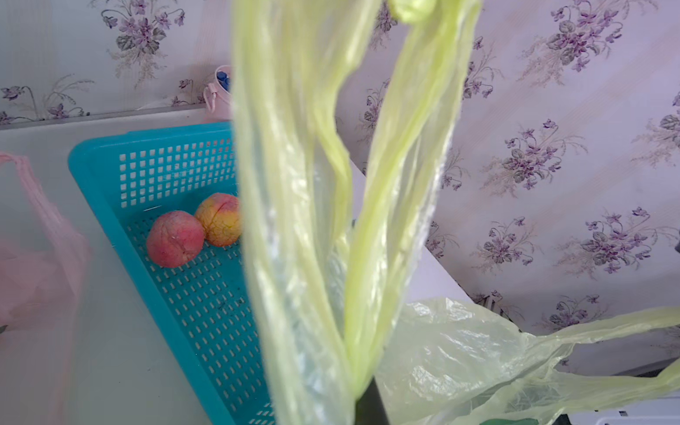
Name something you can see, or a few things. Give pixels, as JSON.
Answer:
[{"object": "bag", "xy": [300, 167]}]

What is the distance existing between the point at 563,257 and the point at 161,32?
887 millimetres

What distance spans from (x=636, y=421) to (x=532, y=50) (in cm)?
57.9

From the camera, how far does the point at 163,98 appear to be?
0.547 meters

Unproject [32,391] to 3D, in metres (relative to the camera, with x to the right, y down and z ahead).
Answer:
(-0.270, 0.148, 0.278)

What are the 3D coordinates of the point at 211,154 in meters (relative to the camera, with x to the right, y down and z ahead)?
(-0.188, -0.081, 0.438)

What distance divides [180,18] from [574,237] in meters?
0.854

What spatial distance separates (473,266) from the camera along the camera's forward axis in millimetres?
775

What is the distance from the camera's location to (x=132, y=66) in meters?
0.465

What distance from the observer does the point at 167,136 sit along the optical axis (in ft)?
1.214

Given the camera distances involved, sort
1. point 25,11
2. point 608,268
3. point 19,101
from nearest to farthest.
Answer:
point 25,11 < point 19,101 < point 608,268

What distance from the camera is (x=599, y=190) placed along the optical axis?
57.7cm

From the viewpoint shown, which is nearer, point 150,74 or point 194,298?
point 194,298

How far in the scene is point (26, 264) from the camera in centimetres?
30.4

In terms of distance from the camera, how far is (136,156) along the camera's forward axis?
35.6 cm

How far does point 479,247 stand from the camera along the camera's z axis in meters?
0.749

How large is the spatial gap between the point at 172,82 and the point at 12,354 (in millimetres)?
426

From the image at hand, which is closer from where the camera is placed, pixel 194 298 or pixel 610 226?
pixel 194 298
